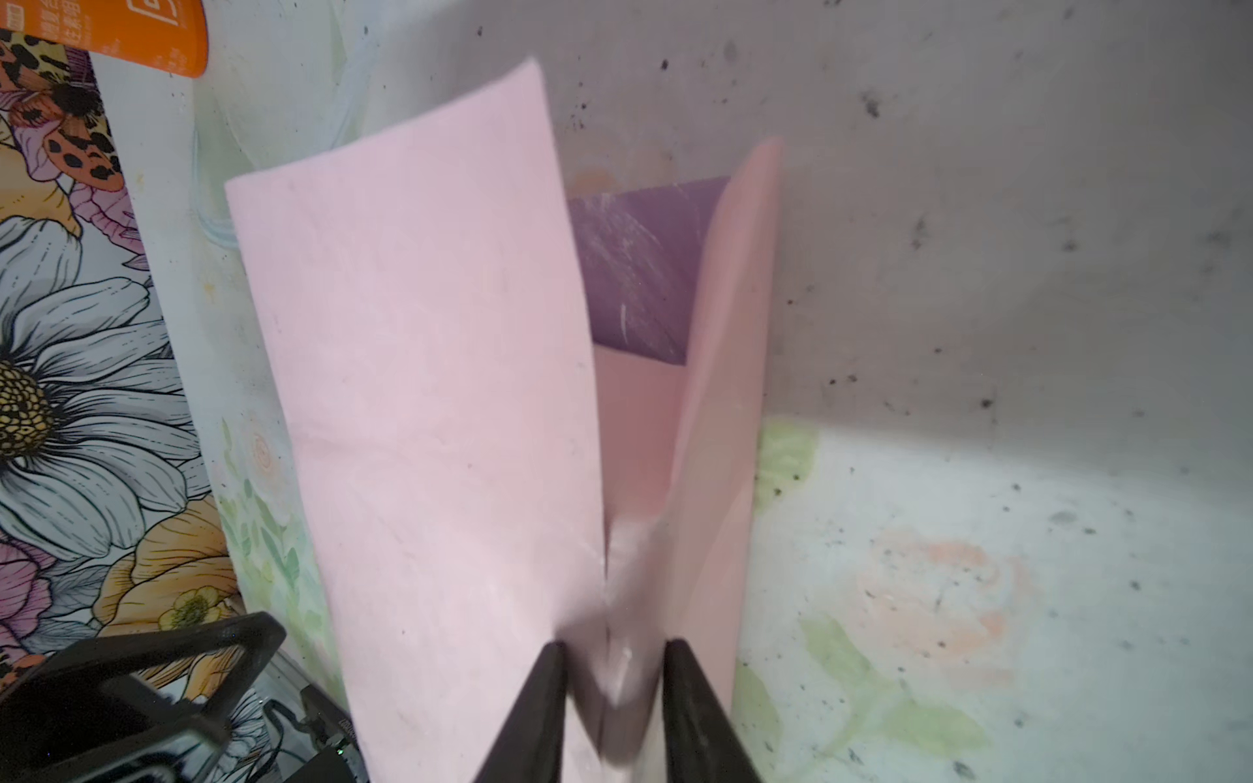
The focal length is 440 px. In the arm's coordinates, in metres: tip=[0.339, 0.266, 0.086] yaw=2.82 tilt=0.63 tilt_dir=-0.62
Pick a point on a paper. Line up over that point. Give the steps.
Paper: pixel (463, 419)
Spot straight below the gripper: (609, 665)
Error right in the picture ≈ -0.028 m
Error up in the picture ≈ 0.050 m
Picture right, in the arm's axes = (cos(yaw), sin(yaw)) = (cos(2.82), sin(2.82)) = (-0.949, 0.316)
Picture up, in the arm's axes = (-sin(yaw), cos(yaw)) = (-0.316, -0.949)
Move = error right · picture right + error up · picture up = -0.028 · (-0.949, 0.316) + 0.050 · (-0.316, -0.949) = (0.011, -0.056) m
Goal = tip + move = (0.339, 0.266) + (0.011, -0.056) = (0.350, 0.210) m
Length of the move = √(0.011² + (-0.056)²) = 0.057 m
Lined up before the move (within 0.02 m)? 0.057 ≥ 0.02, so no
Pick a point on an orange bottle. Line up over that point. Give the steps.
Orange bottle: pixel (154, 34)
Spot straight below the gripper: (609, 665)
Error right in the picture ≈ -0.342 m
Error up in the picture ≈ 0.198 m
Picture right, in the arm's axes = (cos(yaw), sin(yaw)) = (cos(2.82), sin(2.82)) = (-0.949, 0.316)
Picture up, in the arm's axes = (-sin(yaw), cos(yaw)) = (-0.316, -0.949)
Move = error right · picture right + error up · picture up = -0.342 · (-0.949, 0.316) + 0.198 · (-0.316, -0.949) = (0.262, -0.296) m
Goal = tip + move = (0.339, 0.266) + (0.262, -0.296) = (0.601, -0.030) m
Length of the move = √(0.262² + (-0.296)²) = 0.395 m
Lined up before the move (within 0.02 m)? 0.395 ≥ 0.02, so no
